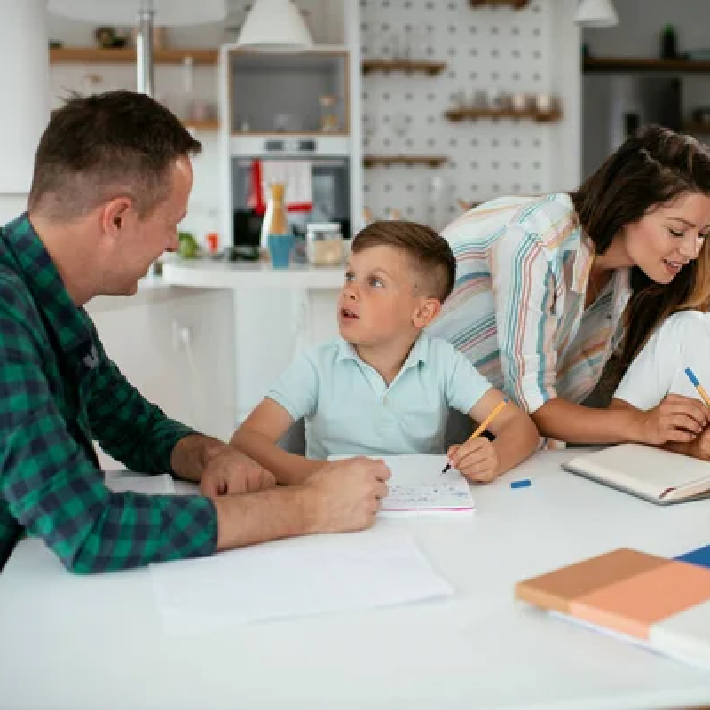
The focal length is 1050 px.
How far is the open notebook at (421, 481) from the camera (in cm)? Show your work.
Edge pixels: (382, 501), (474, 501)
Real span ≈ 12.3 cm
Apparent span = 474 − 382 = 92 px
Depth = focal length × real span / apparent span = 1050 × 12.3 / 92 = 140.4 cm
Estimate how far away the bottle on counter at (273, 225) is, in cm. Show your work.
Edge pixels: (281, 181), (271, 260)
Real span ≈ 31.4 cm
Apparent span = √((281 − 271)² + (260 − 181)²) = 80 px
Depth = focal length × real span / apparent span = 1050 × 31.4 / 80 = 412.1 cm
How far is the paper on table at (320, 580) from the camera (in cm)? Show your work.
Edge pixels: (156, 599), (431, 561)
Real span ≈ 27.9 cm
Apparent span = √((431 − 156)² + (599 − 561)²) = 278 px
Depth = focal length × real span / apparent span = 1050 × 27.9 / 278 = 105.4 cm
